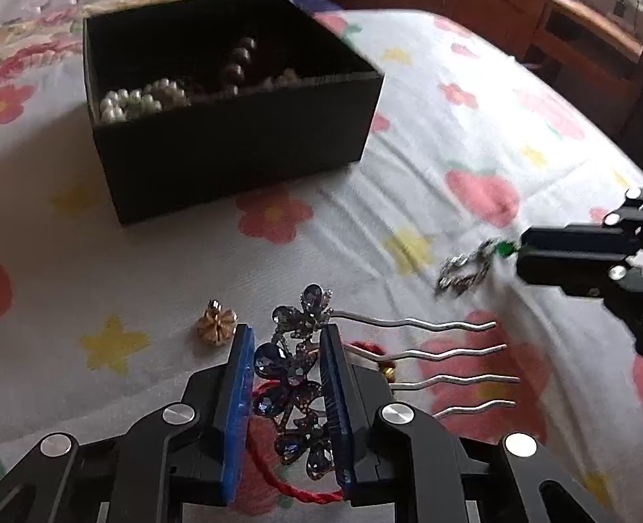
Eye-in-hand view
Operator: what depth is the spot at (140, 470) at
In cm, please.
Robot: ~6.0 cm
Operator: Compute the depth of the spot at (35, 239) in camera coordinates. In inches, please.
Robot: ~6.1 in
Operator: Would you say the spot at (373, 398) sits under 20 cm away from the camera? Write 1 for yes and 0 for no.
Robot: 1
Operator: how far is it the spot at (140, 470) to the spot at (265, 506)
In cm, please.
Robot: ~7.0 cm
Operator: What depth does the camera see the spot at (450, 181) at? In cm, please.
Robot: ~22.0 cm
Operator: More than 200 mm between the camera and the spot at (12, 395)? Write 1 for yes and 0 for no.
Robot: 0
